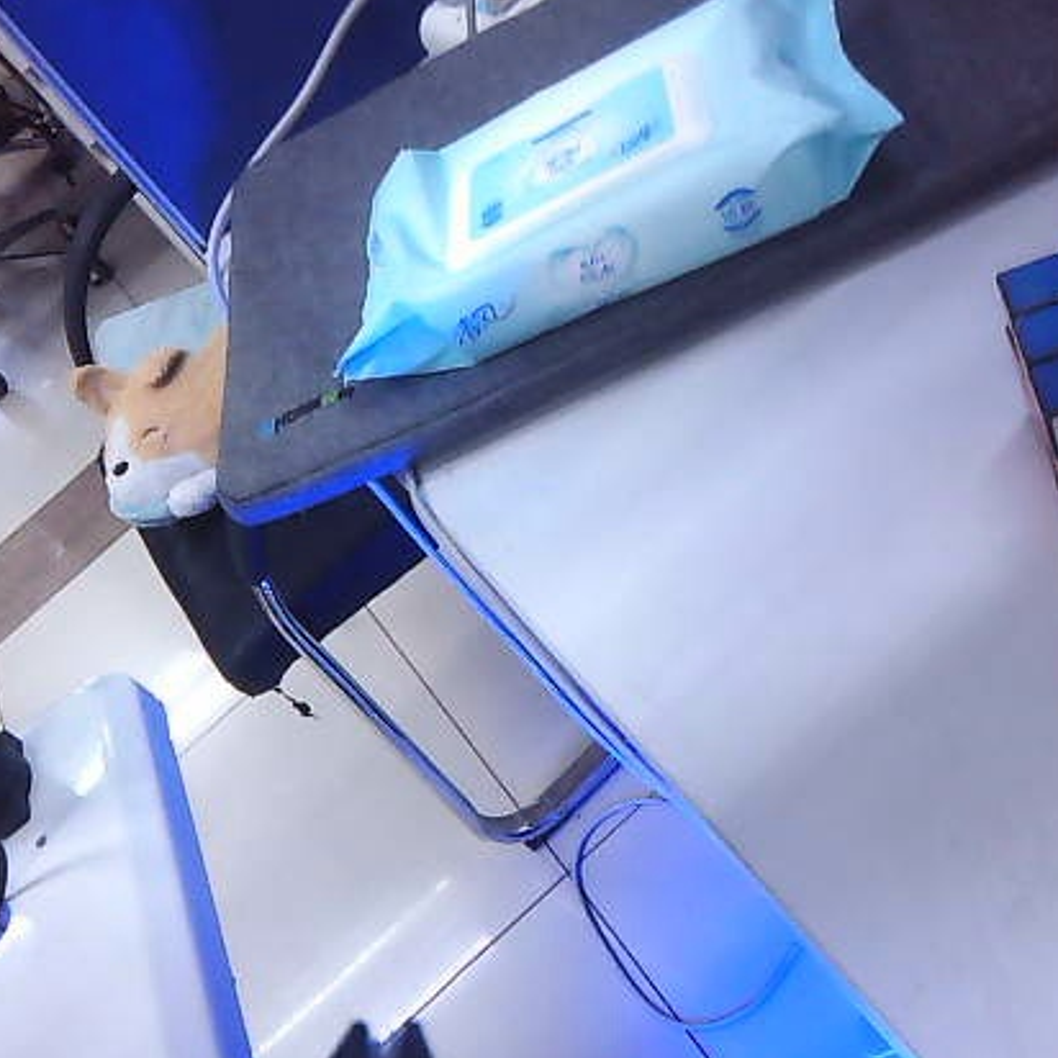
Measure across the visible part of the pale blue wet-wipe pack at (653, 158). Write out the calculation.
Actual span ≈ 20.8 cm
Endpoints: (366, 302), (848, 61)
Apparent span = √((848 - 366)² + (302 - 61)²) = 539 px
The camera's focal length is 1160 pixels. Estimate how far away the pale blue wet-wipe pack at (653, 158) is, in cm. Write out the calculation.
Distance = focal length × actual span / apparent span = 1160 × 20.8 / 539 = 44.8 cm
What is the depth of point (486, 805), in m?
1.387
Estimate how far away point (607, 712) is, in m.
0.391
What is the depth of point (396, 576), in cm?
108.8
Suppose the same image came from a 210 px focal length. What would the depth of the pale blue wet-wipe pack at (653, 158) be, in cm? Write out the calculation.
Distance = focal length × actual span / apparent span = 210 × 20.8 / 539 = 8.1 cm
